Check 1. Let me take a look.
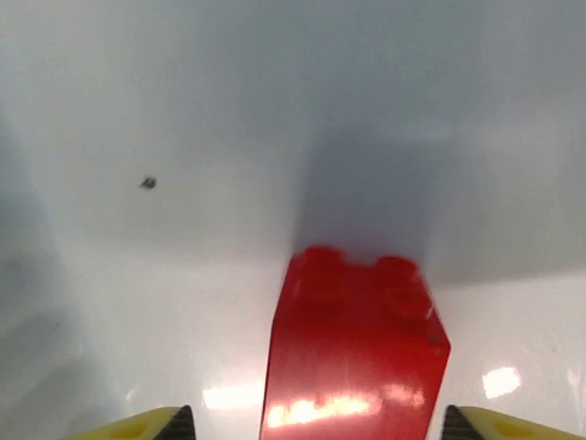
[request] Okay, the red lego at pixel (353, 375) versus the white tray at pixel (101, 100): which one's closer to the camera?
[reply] red lego
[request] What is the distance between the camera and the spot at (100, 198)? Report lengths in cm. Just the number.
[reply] 11.6
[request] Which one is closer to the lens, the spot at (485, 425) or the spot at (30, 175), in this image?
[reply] spot at (485, 425)
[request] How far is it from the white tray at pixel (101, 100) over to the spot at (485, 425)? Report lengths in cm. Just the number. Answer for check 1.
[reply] 10.1
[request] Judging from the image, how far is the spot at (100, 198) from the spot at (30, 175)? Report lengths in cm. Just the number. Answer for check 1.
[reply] 1.8
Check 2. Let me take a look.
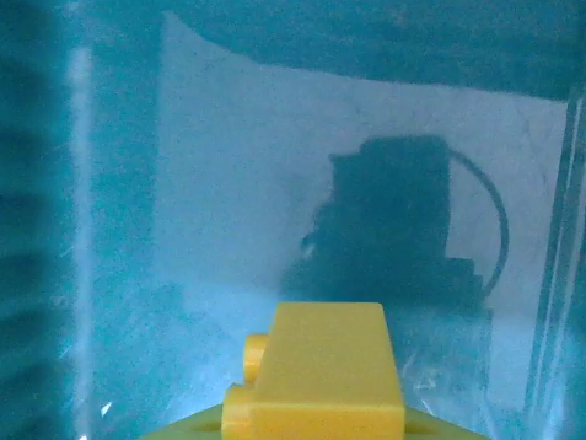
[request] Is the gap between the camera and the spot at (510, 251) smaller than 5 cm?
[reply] no
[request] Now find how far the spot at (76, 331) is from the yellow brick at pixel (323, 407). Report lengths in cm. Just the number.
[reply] 10.5
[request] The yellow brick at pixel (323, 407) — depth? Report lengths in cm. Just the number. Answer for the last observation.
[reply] 5.6
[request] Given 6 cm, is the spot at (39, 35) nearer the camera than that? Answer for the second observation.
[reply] no
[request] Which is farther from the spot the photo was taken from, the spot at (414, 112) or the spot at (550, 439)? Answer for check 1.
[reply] spot at (414, 112)
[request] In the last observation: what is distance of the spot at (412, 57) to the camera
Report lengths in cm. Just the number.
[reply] 11.5
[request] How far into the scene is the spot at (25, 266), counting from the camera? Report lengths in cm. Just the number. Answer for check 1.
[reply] 11.9
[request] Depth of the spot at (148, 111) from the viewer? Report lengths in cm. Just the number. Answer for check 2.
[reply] 12.9
